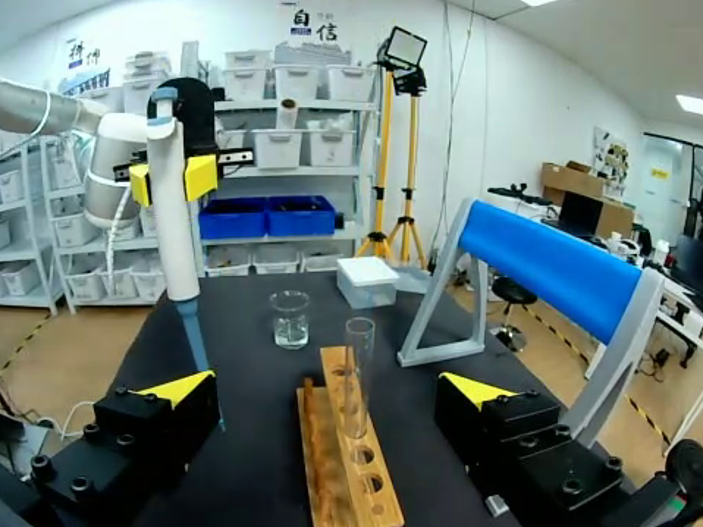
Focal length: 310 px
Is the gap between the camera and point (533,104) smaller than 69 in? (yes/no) no
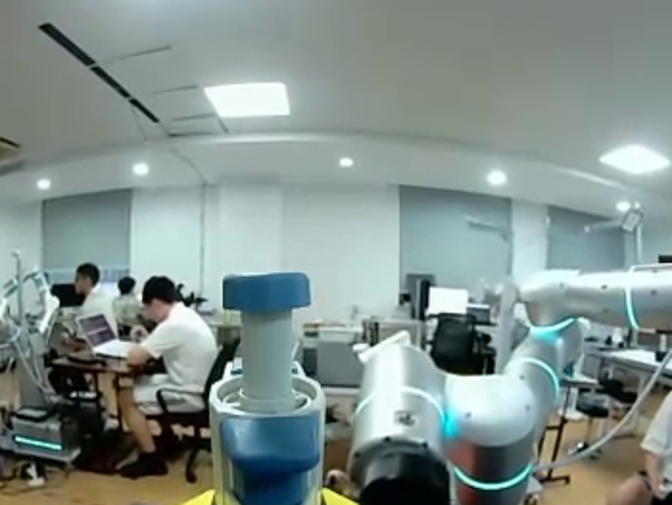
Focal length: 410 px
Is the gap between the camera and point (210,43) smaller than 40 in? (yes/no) no
